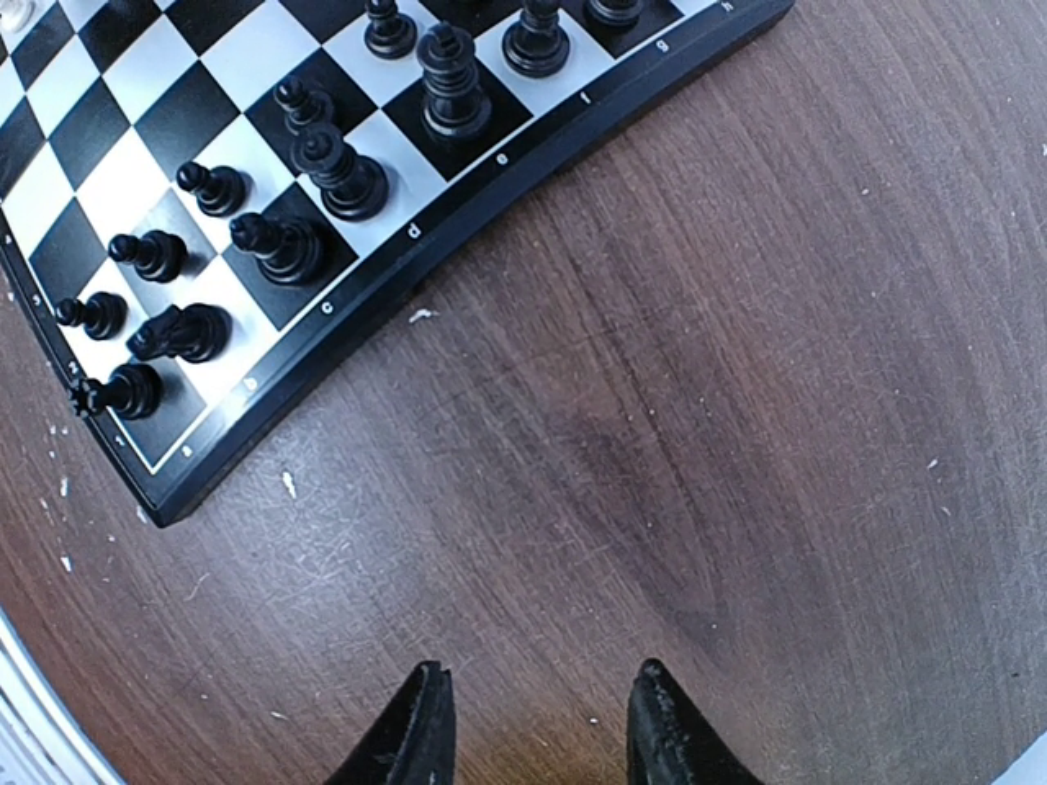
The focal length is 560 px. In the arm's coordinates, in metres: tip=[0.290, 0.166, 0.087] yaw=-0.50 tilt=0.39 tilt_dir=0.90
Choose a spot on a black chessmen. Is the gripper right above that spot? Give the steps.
Black chessmen: at (103, 314)
Spot straight below the gripper: (522, 554)
Gap right in the picture ~ -0.128 m
Gap up in the picture ~ 0.078 m
Picture right, in the arm's axes = (cos(yaw), sin(yaw)) = (cos(-0.50), sin(-0.50)) = (0.878, -0.479)
Picture up, in the arm's axes = (-sin(yaw), cos(yaw)) = (0.479, 0.878)
Move = gap right * picture right + gap up * picture up = -0.128 * (0.878, -0.479) + 0.078 * (0.479, 0.878) = (-0.075, 0.130) m
New position = tip + move = (0.290, 0.166) + (-0.075, 0.130) = (0.215, 0.296) m
Distance to move = sqrt((-0.075)**2 + 0.130**2) = 0.150 m
Lined up (within 0.02 m)? 0.150 >= 0.02, so no
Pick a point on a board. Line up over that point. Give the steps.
Board: at (125, 90)
Spot straight below the gripper: (522, 554)
Gap right in the picture ~ -0.134 m
Gap up in the picture ~ 0.158 m
Picture right, in the arm's axes = (cos(yaw), sin(yaw)) = (cos(-0.50), sin(-0.50)) = (0.878, -0.479)
Picture up, in the arm's axes = (-sin(yaw), cos(yaw)) = (0.479, 0.878)
Move = gap right * picture right + gap up * picture up = -0.134 * (0.878, -0.479) + 0.158 * (0.479, 0.878) = (-0.042, 0.203) m
New position = tip + move = (0.290, 0.166) + (-0.042, 0.203) = (0.248, 0.369) m
Distance to move = sqrt((-0.042)**2 + 0.203**2) = 0.207 m
Already lined up (within 0.02 m)? 0.207 >= 0.02, so no
